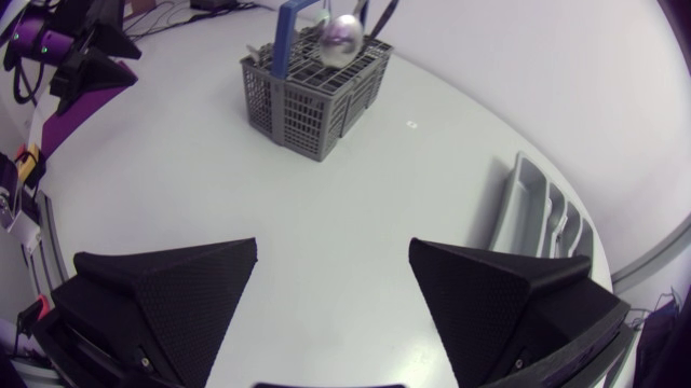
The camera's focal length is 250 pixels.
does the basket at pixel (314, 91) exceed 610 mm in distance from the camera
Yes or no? no
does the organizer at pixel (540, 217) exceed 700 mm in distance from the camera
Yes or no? no
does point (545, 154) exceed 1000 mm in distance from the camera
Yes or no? no
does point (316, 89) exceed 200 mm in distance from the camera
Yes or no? yes
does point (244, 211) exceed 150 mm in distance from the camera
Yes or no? yes
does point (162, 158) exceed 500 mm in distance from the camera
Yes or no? no
